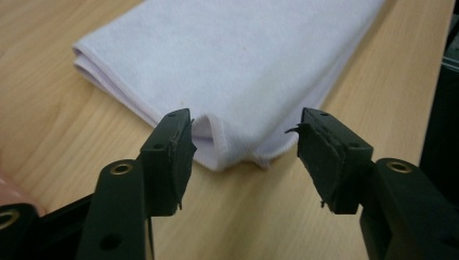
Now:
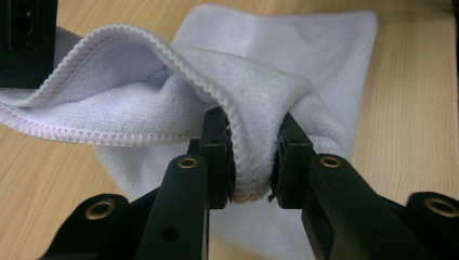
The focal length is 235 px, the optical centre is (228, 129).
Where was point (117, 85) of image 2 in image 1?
out of view
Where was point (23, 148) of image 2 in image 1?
out of view
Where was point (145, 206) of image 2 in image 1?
on the gripper
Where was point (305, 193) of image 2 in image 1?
on the gripper
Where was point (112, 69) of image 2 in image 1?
out of view
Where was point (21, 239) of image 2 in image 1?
[61, 30]
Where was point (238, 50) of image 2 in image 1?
out of view
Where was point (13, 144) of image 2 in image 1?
out of view
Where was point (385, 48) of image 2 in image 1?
out of view
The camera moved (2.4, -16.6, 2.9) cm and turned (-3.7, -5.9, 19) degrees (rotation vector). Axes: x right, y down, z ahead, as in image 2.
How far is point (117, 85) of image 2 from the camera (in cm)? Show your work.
Same point in image 1: out of view, so can't triangulate
Depth ≈ 11.9 cm
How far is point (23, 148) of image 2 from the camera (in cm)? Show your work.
Same point in image 1: out of view, so can't triangulate
Depth ≈ 27.4 cm
